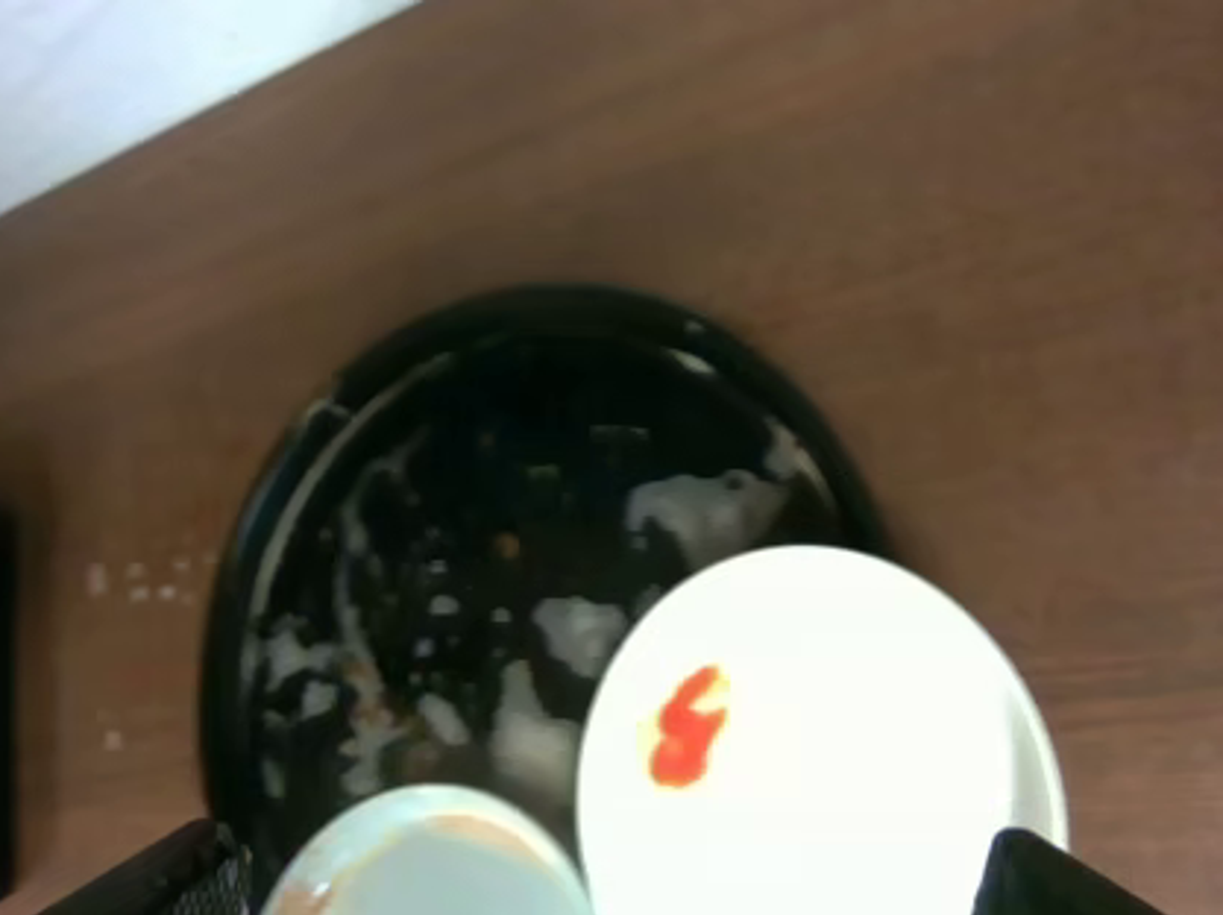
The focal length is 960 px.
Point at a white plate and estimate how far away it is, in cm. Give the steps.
Location: (784, 875)
Endpoints: (579, 800), (1060, 800)
Size in pixels = 1060 − 579 = 481 px
Actual size ≈ 17.9 cm
Depth = focal length × actual size / size in pixels = 960 × 17.9 / 481 = 35.7 cm
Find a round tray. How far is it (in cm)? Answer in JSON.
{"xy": [558, 450], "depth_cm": 44.2}
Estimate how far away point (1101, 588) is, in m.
0.334
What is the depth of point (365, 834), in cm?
43.9
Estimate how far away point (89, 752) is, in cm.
56.4
